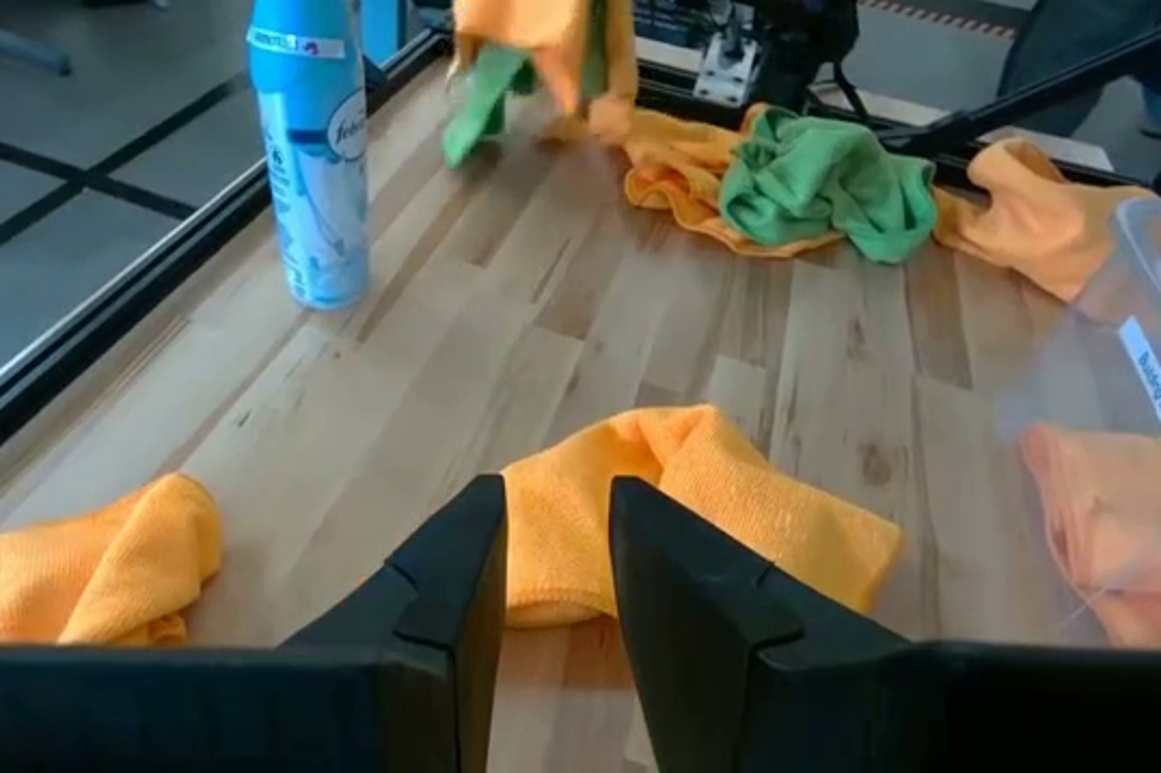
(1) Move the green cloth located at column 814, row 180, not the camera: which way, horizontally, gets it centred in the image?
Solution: left
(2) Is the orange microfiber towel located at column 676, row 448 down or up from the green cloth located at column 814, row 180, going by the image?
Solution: down
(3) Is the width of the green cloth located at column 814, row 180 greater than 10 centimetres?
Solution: nope
